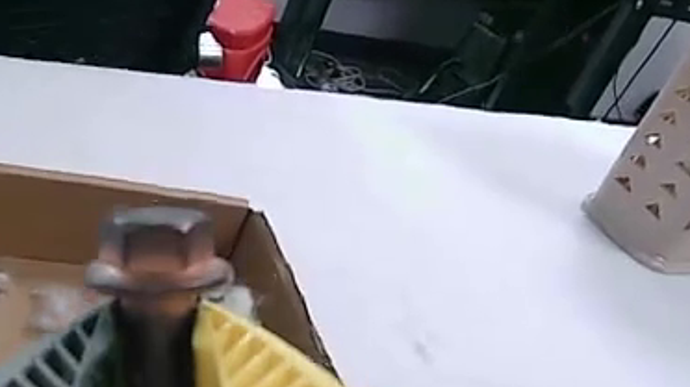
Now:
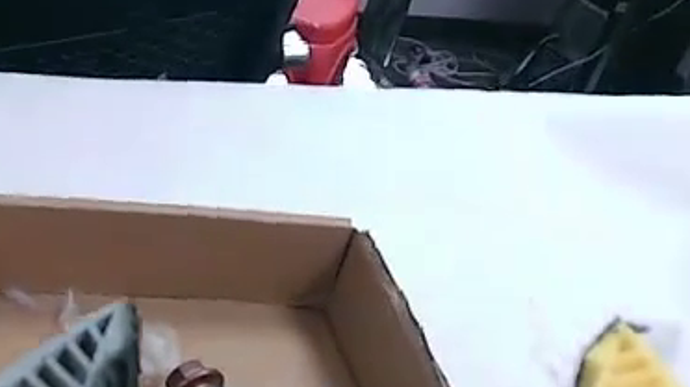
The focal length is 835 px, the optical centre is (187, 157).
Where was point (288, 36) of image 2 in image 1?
[204, 36]
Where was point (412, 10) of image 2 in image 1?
[326, 25]
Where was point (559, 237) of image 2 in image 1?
[435, 232]
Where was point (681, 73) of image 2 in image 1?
[569, 103]
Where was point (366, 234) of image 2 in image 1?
[261, 214]
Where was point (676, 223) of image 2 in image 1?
[539, 226]
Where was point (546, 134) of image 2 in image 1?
[432, 141]
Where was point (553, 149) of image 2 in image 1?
[438, 154]
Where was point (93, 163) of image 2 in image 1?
[9, 137]
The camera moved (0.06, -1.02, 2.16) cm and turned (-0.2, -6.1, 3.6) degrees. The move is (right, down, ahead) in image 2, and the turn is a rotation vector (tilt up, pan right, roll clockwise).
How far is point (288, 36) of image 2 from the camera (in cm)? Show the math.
Same point in image 1: (204, 36)
Lens distortion: small
Without the rotation = (204, 36) rotated by (0.2, 6.1, -3.6) degrees = (286, 28)
Parallax in y = 28 - 36 = -8 px, too small to triangulate
Estimated depth ≈ 74.3 cm
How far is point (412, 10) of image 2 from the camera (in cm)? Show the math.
Same point in image 1: (326, 25)
Lens distortion: small
Without the rotation = (326, 25) rotated by (0.2, 6.1, -3.6) degrees = (410, 7)
Parallax in y = 7 - 10 = -3 px, too small to triangulate
Estimated depth ≈ 191.9 cm
